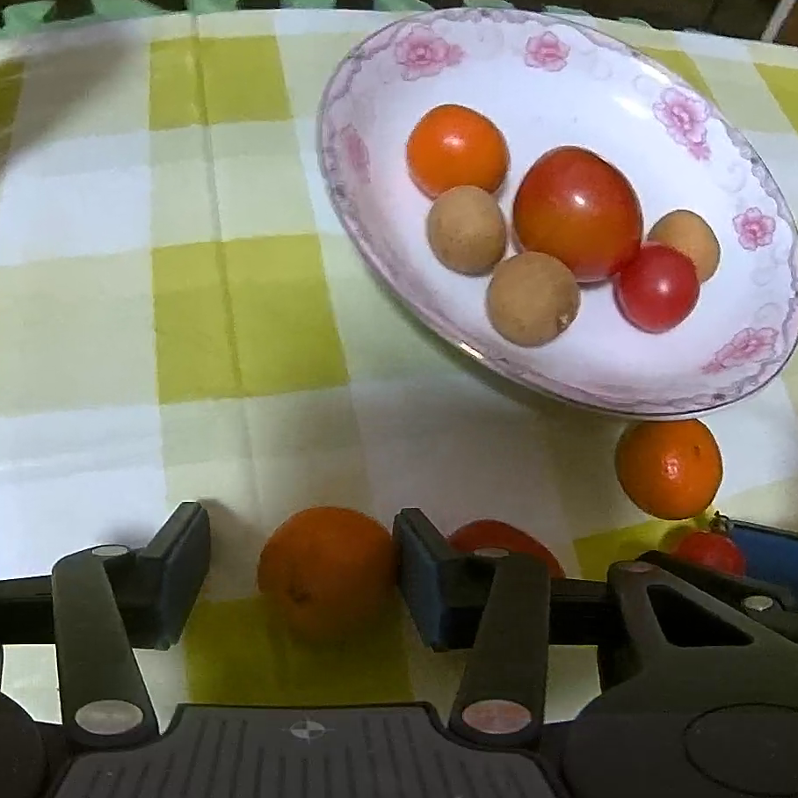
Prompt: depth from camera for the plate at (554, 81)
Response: Approximately 247 mm.

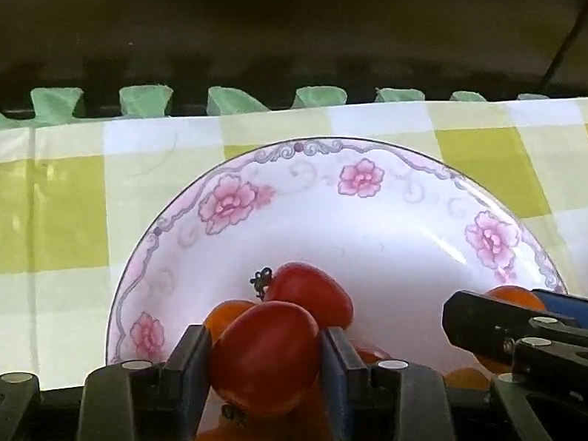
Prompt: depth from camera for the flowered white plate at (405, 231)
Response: Approximately 240 mm.

